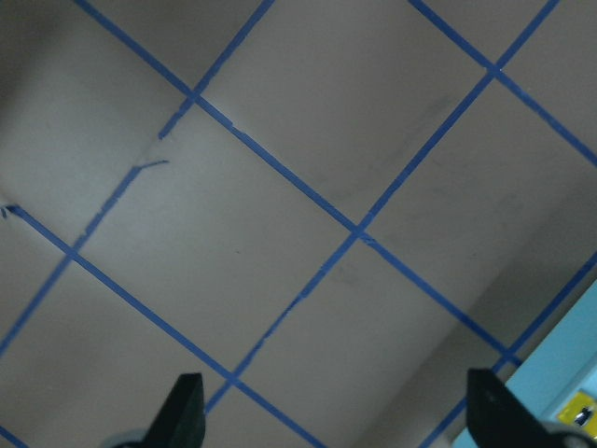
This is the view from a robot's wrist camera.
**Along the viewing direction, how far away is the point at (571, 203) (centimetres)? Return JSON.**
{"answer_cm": 50}

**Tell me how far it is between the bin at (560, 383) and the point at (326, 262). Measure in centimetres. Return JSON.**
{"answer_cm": 28}

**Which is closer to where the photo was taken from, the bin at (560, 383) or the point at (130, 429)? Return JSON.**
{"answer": "bin at (560, 383)"}

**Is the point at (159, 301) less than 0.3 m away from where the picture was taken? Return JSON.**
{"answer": false}

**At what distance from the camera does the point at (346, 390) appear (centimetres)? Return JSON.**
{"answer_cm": 54}

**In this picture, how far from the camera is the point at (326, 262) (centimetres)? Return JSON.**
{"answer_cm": 52}

